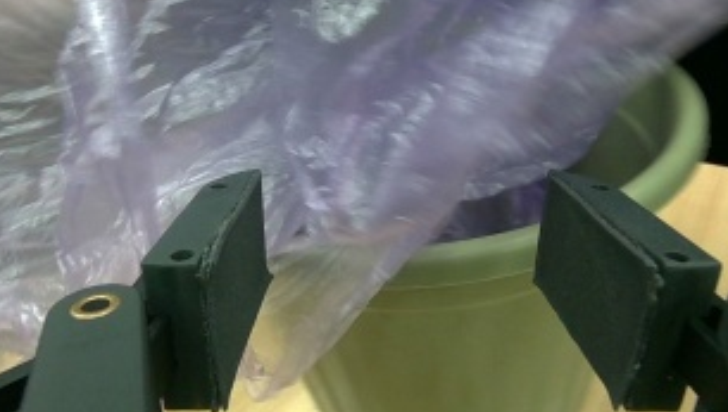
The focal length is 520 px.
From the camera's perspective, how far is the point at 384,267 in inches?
5.77

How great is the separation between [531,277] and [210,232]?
0.11 m

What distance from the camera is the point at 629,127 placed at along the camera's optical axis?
9.43 inches

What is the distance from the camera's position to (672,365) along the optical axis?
75mm

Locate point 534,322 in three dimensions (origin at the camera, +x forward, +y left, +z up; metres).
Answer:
(0.180, -0.059, -0.041)

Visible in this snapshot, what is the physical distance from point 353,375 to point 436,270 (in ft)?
0.27

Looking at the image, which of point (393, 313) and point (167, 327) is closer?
point (167, 327)

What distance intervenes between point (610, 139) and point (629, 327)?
0.20 metres

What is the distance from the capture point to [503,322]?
176 mm

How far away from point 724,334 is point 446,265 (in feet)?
0.28

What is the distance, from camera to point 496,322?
0.574 feet

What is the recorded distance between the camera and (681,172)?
16.5 cm

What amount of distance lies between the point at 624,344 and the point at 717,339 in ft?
0.04

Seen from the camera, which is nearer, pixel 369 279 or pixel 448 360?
pixel 369 279

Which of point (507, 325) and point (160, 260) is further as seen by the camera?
point (507, 325)

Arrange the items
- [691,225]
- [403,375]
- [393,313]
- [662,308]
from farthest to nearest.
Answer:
[691,225], [403,375], [393,313], [662,308]

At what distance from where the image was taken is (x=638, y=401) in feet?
0.26

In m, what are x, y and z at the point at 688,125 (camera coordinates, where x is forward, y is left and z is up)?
(0.181, -0.114, 0.028)

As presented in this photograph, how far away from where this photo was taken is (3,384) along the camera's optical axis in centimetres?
6.9

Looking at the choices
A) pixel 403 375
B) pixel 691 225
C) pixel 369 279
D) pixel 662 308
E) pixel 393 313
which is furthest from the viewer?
pixel 691 225

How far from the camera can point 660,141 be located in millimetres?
210

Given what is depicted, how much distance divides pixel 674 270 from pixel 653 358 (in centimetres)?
1.4

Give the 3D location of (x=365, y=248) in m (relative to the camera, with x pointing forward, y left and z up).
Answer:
(0.146, 0.000, -0.012)
